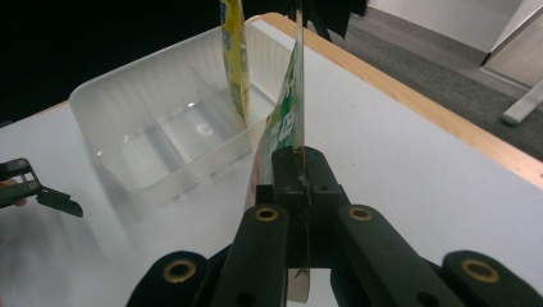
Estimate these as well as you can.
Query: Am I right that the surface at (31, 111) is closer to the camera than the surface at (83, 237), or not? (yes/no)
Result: No.
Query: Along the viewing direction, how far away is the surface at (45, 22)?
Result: Approximately 0.957 m.
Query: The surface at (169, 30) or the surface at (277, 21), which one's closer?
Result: The surface at (277, 21).
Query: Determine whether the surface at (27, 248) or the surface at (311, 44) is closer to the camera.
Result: The surface at (27, 248) sits closer.
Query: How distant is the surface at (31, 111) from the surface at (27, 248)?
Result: My estimate is 1.099 m.
